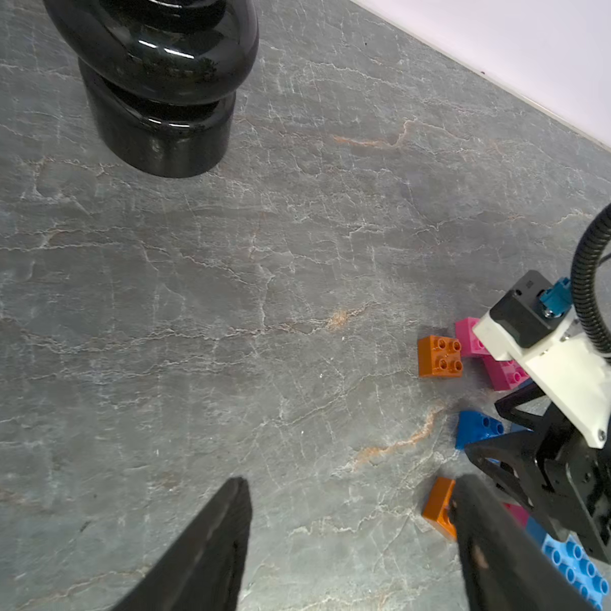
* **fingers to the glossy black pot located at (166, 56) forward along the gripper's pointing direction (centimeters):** 14.7
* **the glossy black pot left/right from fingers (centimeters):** 9.2 left
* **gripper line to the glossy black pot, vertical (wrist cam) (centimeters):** 11.3 up
